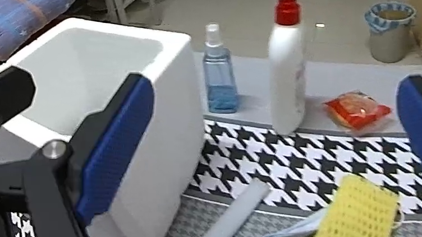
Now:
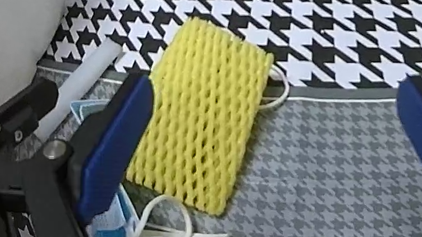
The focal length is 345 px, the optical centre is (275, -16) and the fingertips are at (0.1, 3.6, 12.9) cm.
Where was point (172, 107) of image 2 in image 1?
[343, 234]
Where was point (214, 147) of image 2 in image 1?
out of view
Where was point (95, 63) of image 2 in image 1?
[249, 199]
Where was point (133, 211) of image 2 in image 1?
out of view
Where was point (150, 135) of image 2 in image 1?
out of view
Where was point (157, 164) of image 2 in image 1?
out of view
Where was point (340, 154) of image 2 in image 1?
out of view
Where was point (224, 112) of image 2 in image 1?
[374, 236]
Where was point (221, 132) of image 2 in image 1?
out of view
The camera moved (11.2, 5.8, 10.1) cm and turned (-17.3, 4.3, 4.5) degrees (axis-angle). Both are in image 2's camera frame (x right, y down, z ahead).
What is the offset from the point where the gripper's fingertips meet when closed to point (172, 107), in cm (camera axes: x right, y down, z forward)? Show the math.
In image 1: (343, 234)
Lens distortion: too large to triangulate
Depth by eye ≈ 18.6 cm
Right of the camera ≈ -6.0 cm
Down from the camera ≈ 7.2 cm
Offset = (right, down, depth) − fingertips = (-6.0, 7.2, 18.6) − (0.1, 3.6, 12.9) = (-6.1, 3.6, 5.7) cm
If I closed now, would that point be between the fingertips? no
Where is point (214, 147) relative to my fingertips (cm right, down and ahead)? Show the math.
In image 1: out of view, so can't triangulate
Depth by eye ≈ 18.5 cm
Right of the camera ≈ -3.5 cm
Down from the camera ≈ 9.7 cm
Offset = (right, down, depth) − fingertips = (-3.5, 9.7, 18.5) − (0.1, 3.6, 12.9) = (-3.6, 6.1, 5.6) cm
If I closed now, would that point be between the fingertips? no
